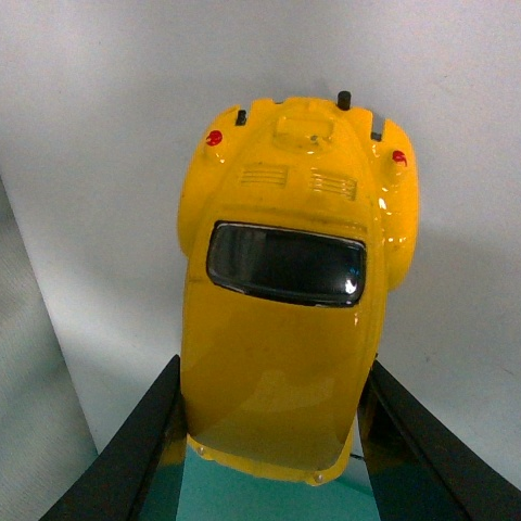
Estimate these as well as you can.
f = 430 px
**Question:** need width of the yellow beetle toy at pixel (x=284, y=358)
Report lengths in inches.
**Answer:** Around 1.4 in, I'd say.

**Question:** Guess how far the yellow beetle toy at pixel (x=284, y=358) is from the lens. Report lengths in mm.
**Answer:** I'd estimate 75 mm.

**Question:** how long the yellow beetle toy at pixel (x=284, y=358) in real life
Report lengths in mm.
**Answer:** close to 76 mm

